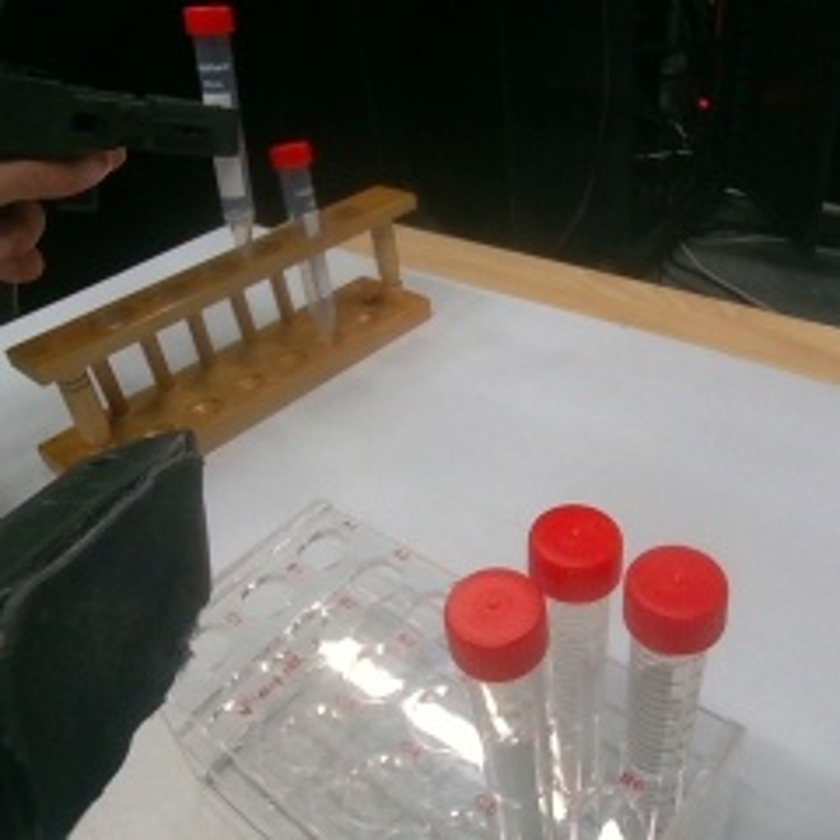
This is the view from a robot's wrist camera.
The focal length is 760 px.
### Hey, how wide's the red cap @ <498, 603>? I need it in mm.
About 19 millimetres.

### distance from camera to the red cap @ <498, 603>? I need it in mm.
About 152 millimetres.

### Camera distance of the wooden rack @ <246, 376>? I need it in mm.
About 448 millimetres.

